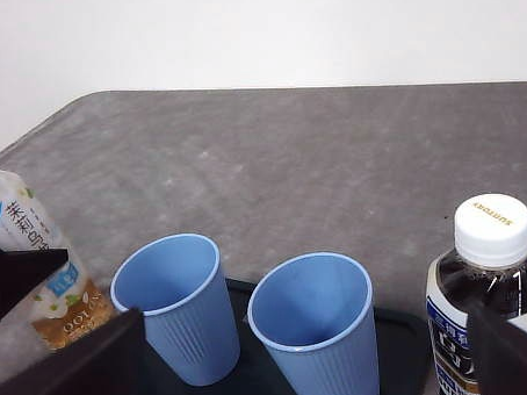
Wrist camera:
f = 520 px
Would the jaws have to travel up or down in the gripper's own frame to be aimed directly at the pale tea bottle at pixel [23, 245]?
down
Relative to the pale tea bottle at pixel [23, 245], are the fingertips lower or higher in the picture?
lower
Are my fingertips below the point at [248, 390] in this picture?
no
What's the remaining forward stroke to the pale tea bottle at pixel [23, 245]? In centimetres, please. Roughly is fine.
27
